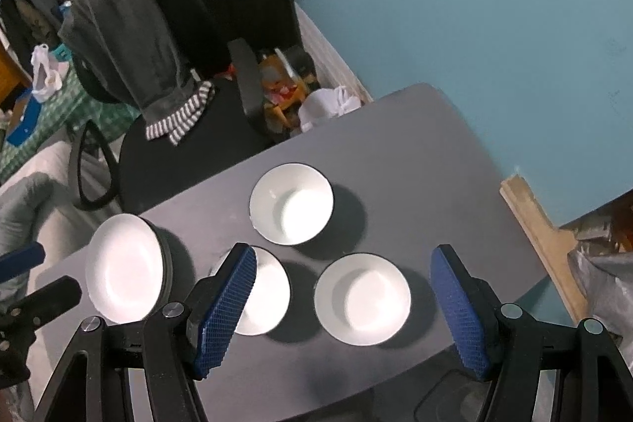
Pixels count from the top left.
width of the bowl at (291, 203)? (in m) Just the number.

0.108

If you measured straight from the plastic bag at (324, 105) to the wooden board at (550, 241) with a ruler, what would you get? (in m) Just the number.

0.696

